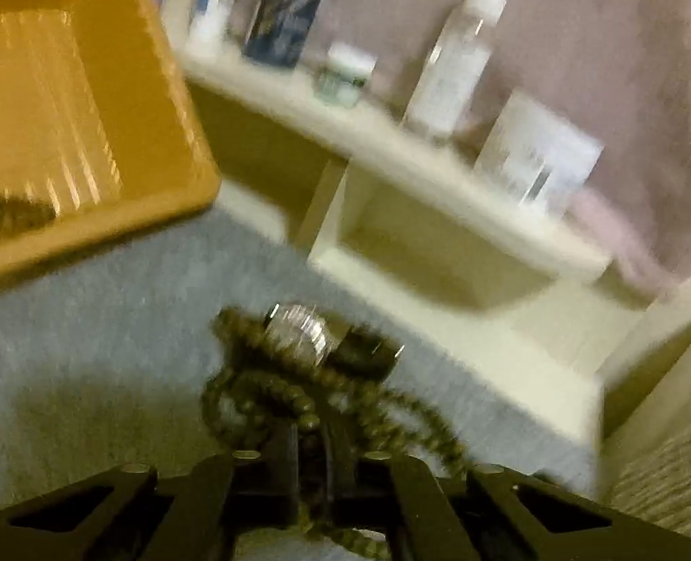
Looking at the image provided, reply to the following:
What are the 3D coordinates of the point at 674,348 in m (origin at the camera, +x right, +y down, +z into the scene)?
(0.278, 0.052, 0.360)

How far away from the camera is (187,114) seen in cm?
30.4

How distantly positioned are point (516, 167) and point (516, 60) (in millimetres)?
88

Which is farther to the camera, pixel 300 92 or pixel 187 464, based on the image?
pixel 300 92

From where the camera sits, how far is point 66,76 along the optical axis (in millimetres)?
297

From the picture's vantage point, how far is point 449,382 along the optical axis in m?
0.291

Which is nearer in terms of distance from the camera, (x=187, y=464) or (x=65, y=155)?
(x=187, y=464)

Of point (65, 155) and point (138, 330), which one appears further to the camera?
point (65, 155)

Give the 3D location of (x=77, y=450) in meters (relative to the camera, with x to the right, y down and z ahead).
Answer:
(-0.105, 0.066, 0.172)

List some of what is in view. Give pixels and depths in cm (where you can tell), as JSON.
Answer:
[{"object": "dark bead necklace", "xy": [303, 391]}, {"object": "tray", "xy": [146, 66], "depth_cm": 29.7}]

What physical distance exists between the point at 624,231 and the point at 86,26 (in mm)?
400

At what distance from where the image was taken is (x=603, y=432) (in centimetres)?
40.4

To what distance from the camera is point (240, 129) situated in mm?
411

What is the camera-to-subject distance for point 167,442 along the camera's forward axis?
0.193 metres

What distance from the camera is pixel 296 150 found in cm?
39.7

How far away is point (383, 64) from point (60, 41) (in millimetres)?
233

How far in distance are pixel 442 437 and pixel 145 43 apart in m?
0.301

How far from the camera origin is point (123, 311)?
0.239 m
